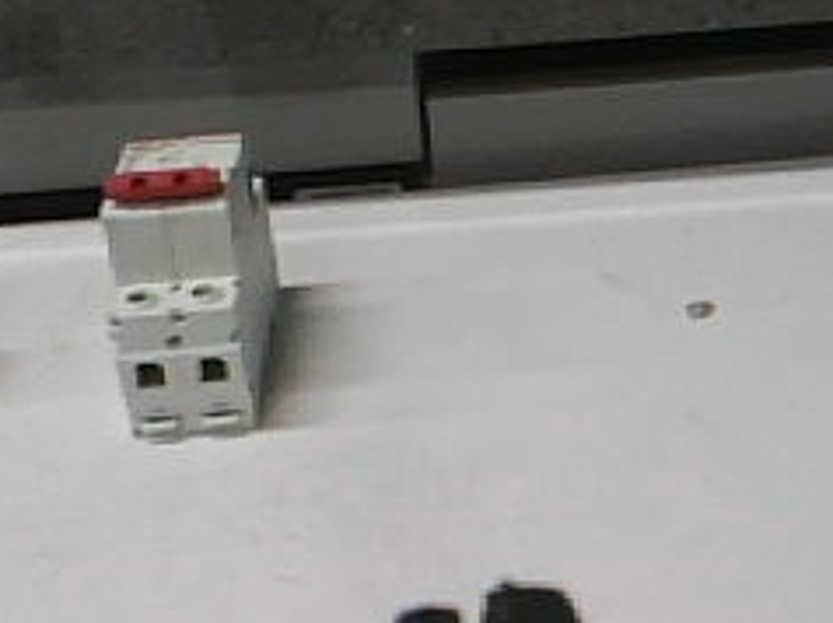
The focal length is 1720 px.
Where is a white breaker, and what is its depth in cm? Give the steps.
Location: (187, 211)
Opposite edges: (182, 138), (201, 431)
Span in pixels = sqrt((201 - 182)^2 + (431 - 138)^2) = 294 px
Actual span: about 8.4 cm
Depth = focal length * actual span / span in pixels = 1720 * 8.4 / 294 = 49.1 cm
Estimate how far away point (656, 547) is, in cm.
42.8
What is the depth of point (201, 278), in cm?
47.9
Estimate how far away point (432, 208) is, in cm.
59.3
